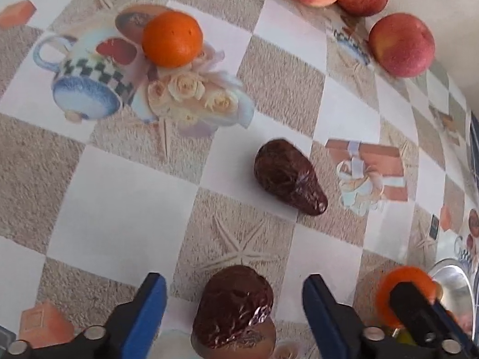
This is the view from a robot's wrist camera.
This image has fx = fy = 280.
- Imagine sliding the small orange at <173, 36> to where the dark wrinkled fruit at <282, 169> is: how far left/right, up/down and forward/back does it go, by the camera's axes? Measure in centimeters.
- right 5.8 centimeters; down 7.3 centimeters; forward 1.3 centimeters
- Does the width of the dark wrinkled fruit at <282, 169> fall short of 1.6 centimeters? Write 1 for yes and 0 for no.
- 0
